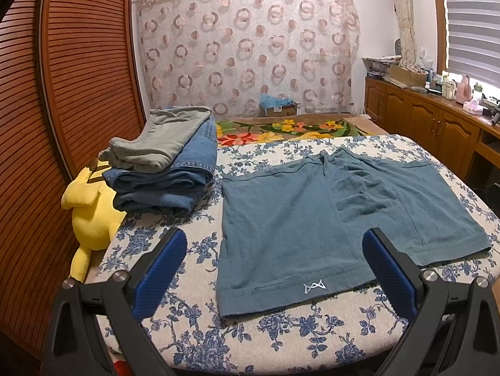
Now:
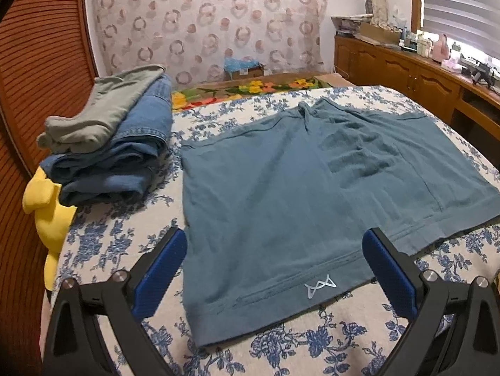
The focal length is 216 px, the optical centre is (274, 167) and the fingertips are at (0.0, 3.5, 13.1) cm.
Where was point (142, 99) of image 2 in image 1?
[195, 137]
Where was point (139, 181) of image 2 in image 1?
[189, 201]
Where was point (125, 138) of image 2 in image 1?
[181, 167]
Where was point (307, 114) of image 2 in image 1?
[326, 161]
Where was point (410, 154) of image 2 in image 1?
[406, 199]
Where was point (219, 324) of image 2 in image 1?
[239, 304]
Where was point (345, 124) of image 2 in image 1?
[355, 172]
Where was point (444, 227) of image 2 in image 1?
[423, 258]
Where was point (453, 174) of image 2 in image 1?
[443, 216]
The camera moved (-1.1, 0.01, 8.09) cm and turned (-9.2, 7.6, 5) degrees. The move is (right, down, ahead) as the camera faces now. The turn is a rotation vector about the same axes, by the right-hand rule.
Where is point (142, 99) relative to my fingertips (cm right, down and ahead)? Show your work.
In image 1: (195, 137)
Lens distortion: too large to triangulate
Depth ≈ 24.7 cm
Right of the camera ≈ -18.2 cm
Down from the camera ≈ -9.4 cm
Offset = (right, down, depth) - fingertips = (-18.2, -9.4, 24.7) - (0.0, 3.5, 13.1) = (-18.2, -12.9, 11.6) cm
If I closed now, would that point be between the fingertips? no
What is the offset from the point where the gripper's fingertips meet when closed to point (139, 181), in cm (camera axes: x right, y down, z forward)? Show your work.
In image 1: (189, 201)
Lens distortion: too large to triangulate
Depth ≈ 21.4 cm
Right of the camera ≈ -15.7 cm
Down from the camera ≈ 1.6 cm
Offset = (right, down, depth) - fingertips = (-15.7, 1.6, 21.4) - (0.0, 3.5, 13.1) = (-15.7, -1.9, 8.3) cm
If I closed now, would that point be between the fingertips? no
